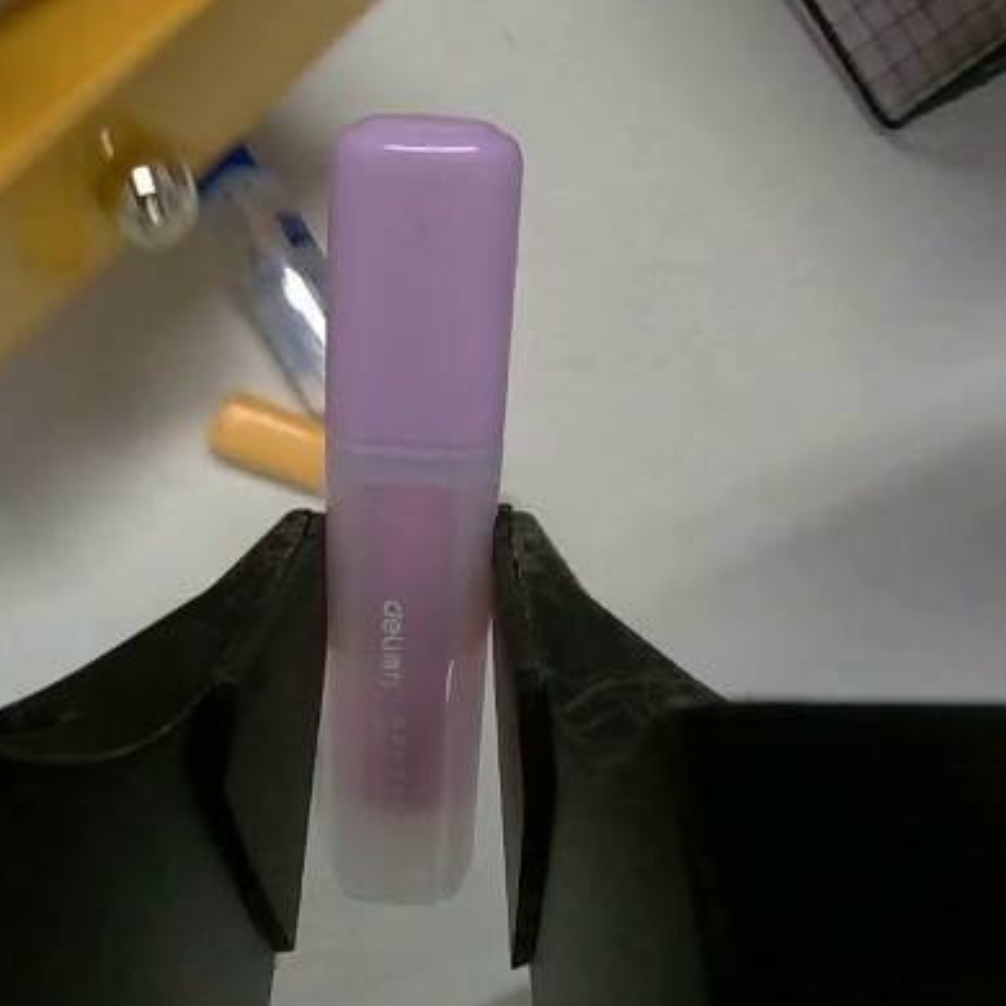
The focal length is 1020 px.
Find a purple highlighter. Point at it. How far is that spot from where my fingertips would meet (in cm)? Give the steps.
Where the fingertips would meet: at (411, 536), depth ~ 14.9 cm
Purple highlighter: at (429, 187), depth ~ 12.1 cm
Forward = object depth - fingertip depth = 12.1 - 14.9 = -2.8 cm
Right of the fingertips ~ 0.3 cm
Down from the fingertips ~ -4.5 cm
Total distance = sqrt(forward**2 + right**2 + down**2) = sqrt((-2.8)**2 + 0.3**2 + (-4.5)**2) = 5.3 cm
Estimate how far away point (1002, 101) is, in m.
0.438
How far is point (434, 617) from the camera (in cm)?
13.9
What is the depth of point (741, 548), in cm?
39.7
